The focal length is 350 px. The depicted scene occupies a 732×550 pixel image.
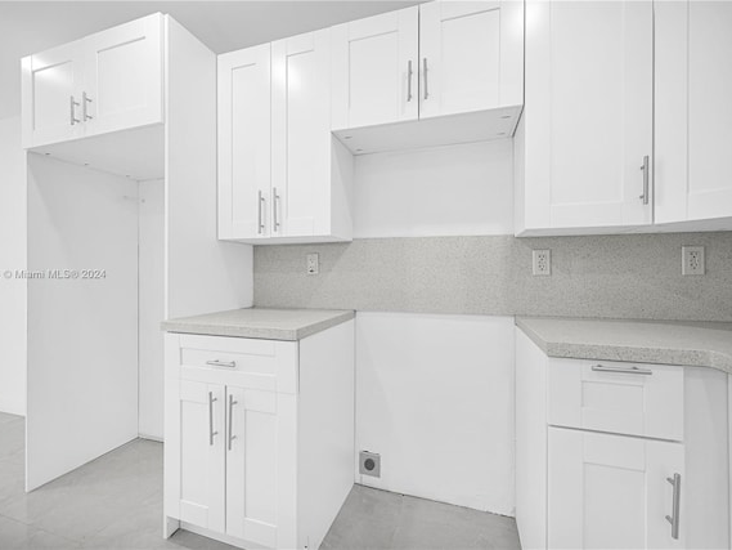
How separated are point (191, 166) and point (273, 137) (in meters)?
0.43

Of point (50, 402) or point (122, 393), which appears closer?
point (50, 402)

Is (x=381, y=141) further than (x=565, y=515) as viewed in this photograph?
Yes

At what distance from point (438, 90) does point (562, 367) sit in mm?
1193

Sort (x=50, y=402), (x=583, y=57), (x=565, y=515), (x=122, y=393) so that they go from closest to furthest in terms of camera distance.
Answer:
(x=565, y=515) < (x=583, y=57) < (x=50, y=402) < (x=122, y=393)

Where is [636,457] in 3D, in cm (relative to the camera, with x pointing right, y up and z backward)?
(80, -55, -108)

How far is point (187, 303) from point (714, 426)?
6.50 feet

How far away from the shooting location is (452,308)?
6.07ft

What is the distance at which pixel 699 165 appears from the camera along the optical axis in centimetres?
123

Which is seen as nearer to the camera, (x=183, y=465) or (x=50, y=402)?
(x=183, y=465)

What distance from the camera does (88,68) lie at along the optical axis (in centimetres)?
170

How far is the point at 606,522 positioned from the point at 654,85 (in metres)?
1.47

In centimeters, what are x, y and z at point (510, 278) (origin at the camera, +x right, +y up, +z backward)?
(71, -2, -178)

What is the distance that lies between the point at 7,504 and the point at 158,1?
2645 millimetres

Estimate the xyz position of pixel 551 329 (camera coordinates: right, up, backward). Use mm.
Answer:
(711, -209, -1390)

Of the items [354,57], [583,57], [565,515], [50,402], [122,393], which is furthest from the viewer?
[122,393]

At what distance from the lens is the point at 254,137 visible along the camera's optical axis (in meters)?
1.81

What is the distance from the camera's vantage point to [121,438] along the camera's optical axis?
92.6 inches

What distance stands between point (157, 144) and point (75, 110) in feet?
1.34

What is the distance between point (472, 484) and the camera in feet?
5.98

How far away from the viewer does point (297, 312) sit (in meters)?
1.90

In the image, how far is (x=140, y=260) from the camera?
245cm

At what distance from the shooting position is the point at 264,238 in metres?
1.84
